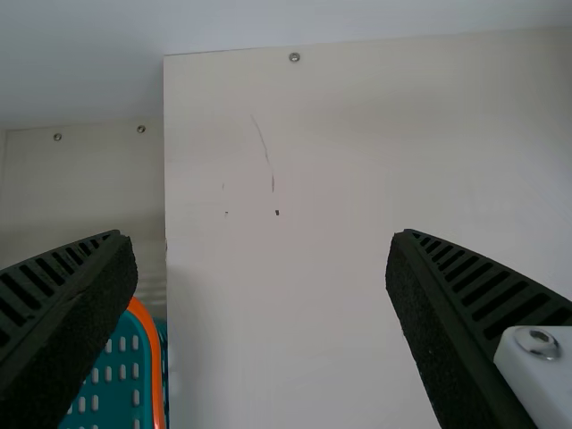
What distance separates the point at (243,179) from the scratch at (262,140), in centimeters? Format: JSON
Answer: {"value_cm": 5.6}
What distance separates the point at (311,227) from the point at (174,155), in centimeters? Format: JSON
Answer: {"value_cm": 18.9}
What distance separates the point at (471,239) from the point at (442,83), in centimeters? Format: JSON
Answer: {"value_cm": 20.9}
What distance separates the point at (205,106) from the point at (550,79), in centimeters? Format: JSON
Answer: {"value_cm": 45.9}
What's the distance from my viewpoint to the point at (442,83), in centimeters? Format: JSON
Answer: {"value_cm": 45.9}
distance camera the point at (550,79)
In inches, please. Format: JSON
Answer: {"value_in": 18.2}
